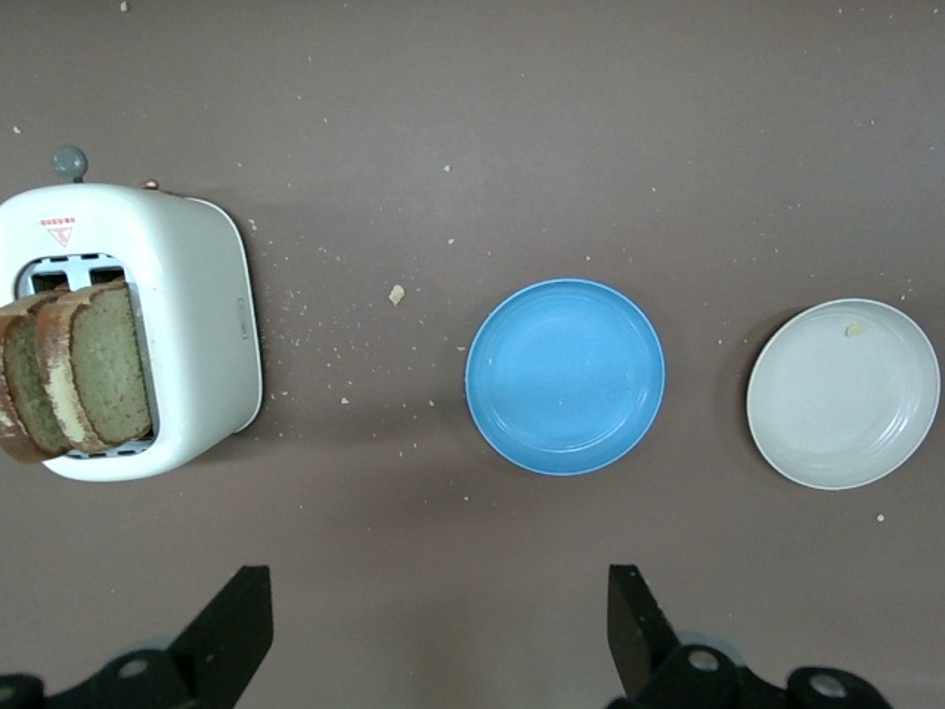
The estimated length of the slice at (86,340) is 103 millimeters.
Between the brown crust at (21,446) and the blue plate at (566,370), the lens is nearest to the brown crust.
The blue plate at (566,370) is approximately 198 millimeters in width.
